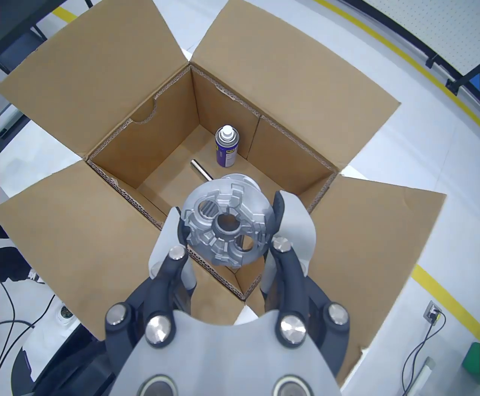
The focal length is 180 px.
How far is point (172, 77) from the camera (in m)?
0.283
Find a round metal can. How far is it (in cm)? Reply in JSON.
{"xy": [227, 136], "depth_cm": 32.2}
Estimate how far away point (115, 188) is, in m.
0.250
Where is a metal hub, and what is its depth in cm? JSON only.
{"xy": [227, 209], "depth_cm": 10.8}
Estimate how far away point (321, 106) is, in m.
0.257
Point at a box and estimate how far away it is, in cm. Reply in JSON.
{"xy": [112, 86], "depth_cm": 23.8}
